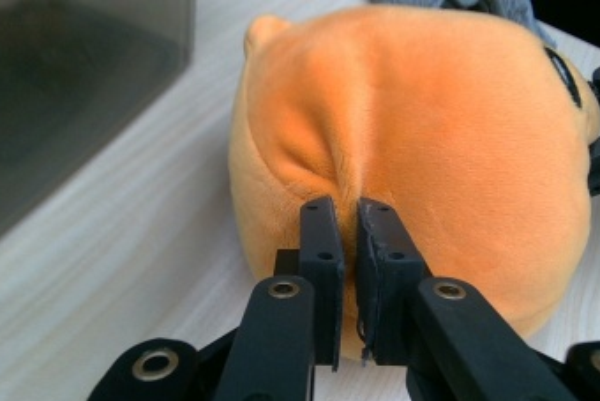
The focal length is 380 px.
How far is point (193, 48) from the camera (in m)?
0.241
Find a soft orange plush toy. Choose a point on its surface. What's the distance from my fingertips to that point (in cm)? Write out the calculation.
Where the fingertips would meet: at (347, 233), depth ≈ 11.2 cm
Soft orange plush toy: at (415, 108), depth ≈ 12.3 cm
Ahead = object depth - fingertip depth = 12.3 - 11.2 = 1.1 cm
Right of the fingertips ≈ 2.3 cm
Down from the fingertips ≈ -4.0 cm
Straight-line distance = √(ahead² + right² + down²) = √(1.1² + 2.3² + (-4.0)²) = 4.7 cm
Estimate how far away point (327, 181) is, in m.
0.113
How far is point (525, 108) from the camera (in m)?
0.116
